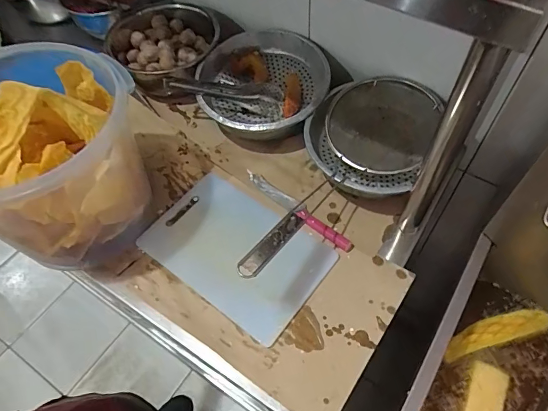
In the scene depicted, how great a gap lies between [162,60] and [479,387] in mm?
890

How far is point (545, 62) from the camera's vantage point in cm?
59.1

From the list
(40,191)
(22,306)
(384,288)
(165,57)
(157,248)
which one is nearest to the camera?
(40,191)

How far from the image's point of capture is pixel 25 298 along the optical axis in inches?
65.22

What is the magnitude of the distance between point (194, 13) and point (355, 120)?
472 mm

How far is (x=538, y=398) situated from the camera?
0.657 meters

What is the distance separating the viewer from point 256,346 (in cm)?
60.6

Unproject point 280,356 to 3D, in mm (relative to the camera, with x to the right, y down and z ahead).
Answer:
(10, 224, 599)

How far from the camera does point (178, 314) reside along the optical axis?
64.4 centimetres

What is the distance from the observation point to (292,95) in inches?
32.49

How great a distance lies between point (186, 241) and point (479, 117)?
0.577m

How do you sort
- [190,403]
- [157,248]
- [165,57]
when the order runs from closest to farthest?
[157,248], [165,57], [190,403]

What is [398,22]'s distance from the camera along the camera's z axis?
0.930 m

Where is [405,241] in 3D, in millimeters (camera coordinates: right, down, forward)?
(231, 63, 699)

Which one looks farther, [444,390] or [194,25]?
[194,25]

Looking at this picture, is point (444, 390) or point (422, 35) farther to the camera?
point (422, 35)

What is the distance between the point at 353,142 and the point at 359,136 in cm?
2.6

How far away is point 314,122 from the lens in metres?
0.757

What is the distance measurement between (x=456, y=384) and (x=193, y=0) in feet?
3.353

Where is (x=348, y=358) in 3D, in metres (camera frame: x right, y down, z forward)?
(0.108, 0.223, 0.585)

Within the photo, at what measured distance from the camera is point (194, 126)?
87.3 cm

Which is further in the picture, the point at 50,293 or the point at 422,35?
the point at 50,293

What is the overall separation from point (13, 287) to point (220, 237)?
1.384 meters
